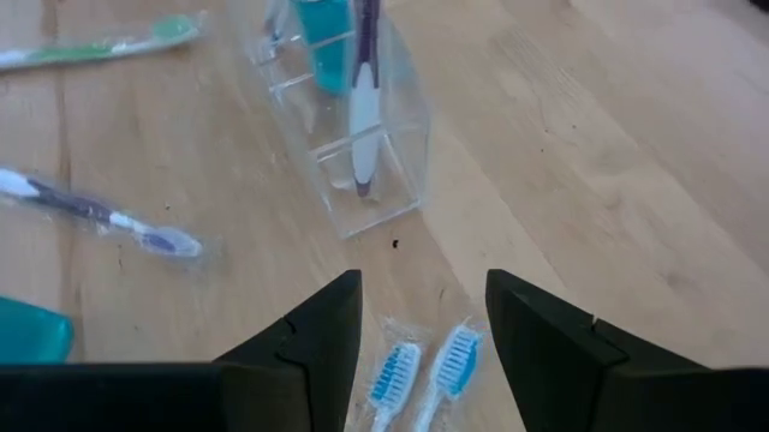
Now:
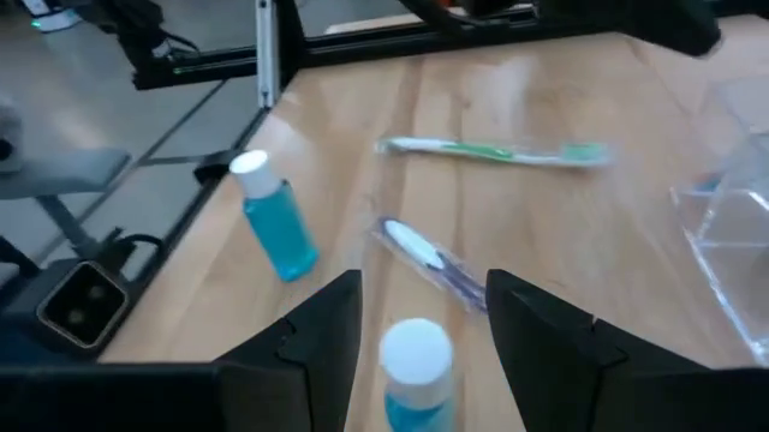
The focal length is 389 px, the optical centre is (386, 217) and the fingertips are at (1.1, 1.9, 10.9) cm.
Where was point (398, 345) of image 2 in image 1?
out of view
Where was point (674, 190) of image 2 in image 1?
[250, 49]
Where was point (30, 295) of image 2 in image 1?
out of view
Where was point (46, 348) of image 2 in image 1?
out of view
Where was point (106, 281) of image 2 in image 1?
out of view
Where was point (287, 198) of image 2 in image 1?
out of view
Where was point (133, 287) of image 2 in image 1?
out of view
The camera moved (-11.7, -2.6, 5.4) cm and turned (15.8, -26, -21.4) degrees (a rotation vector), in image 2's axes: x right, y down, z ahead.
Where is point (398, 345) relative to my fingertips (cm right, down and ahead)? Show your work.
In image 1: out of view, so can't triangulate
Depth by eye ≈ 12.3 cm
Right of the camera = (x - centre x) × depth / focal length = (398 - 386) × 12.3 / 389 = 0.4 cm
Down from the camera = (y - centre y) × depth / focal length = (345 - 217) × 12.3 / 389 = 4.0 cm
From the fingertips = (right, down, depth) - fingertips = (0.4, 4.0, 12.3) - (1.1, 1.9, 10.9) = (-0.7, 2.1, 1.4) cm
If I closed now, would that point be between the fingertips? no
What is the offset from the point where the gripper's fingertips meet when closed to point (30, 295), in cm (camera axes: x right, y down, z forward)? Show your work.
In image 1: out of view, so can't triangulate
Depth by eye ≈ 22.8 cm
Right of the camera ≈ -21.2 cm
Down from the camera ≈ 4.7 cm
From the fingertips = (right, down, depth) - fingertips = (-21.2, 4.7, 22.8) - (1.1, 1.9, 10.9) = (-22.3, 2.8, 11.9) cm
If I closed now, would that point be between the fingertips? no
